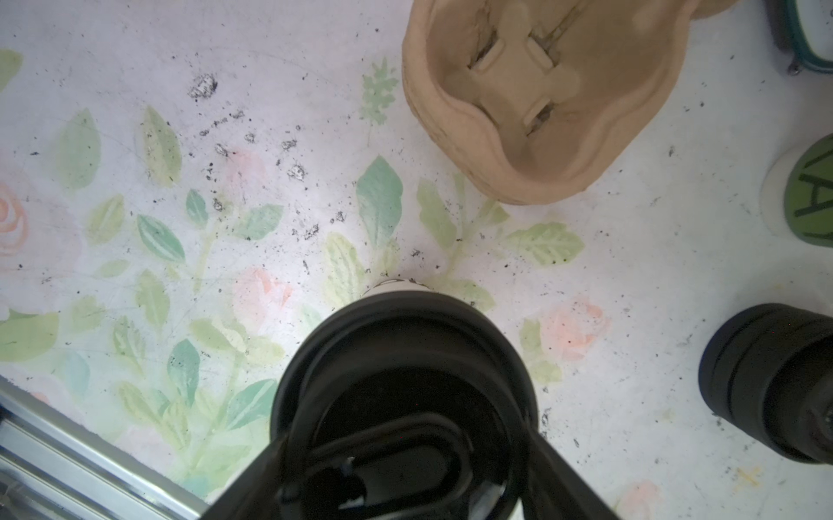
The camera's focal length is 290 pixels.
**Before approaching the brown pulp cup carrier, how far must I move horizontally and vertically to be lined up? No need to be exact.**
7 centimeters to the right and 10 centimeters up

**gripper pushed 25 centimeters where it points... still short of the brown pulp cup carrier? (Y/N)**
N

